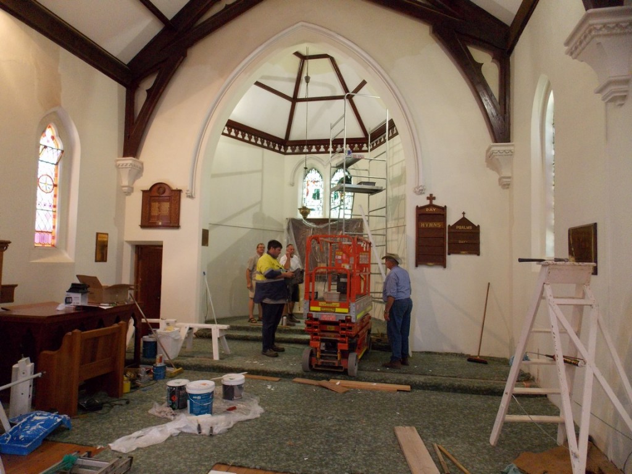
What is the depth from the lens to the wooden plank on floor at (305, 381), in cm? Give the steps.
Edges: (292, 379), (318, 383)
True size parallel to the image plane ≈ 32.2 cm
Size in the image = √((318 − 292)² + (383 − 379)²) = 26 px
Focal length ≈ 430 px
Distance from the camera = focal length × true size / size in the image = 430 × 32.2 / 26 = 532.5 cm
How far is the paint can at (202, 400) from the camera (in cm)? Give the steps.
Edges: (200, 379), (200, 415)
True size parallel to the image plane ≈ 33.3 cm
Size in the image = 415 − 379 = 36 px
Distance from the camera = focal length × true size / size in the image = 430 × 33.3 / 36 = 397.7 cm
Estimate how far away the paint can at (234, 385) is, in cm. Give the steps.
Edges: (233, 373), (233, 400)
True size parallel to the image plane ≈ 28.3 cm
Size in the image = 400 − 373 = 27 px
Distance from the camera = focal length × true size / size in the image = 430 × 28.3 / 27 = 450.7 cm
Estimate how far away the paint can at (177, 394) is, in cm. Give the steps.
Edges: (177, 378), (177, 410)
True size parallel to the image plane ≈ 31.1 cm
Size in the image = 410 − 378 = 32 px
Distance from the camera = focal length × true size / size in the image = 430 × 31.1 / 32 = 417.9 cm
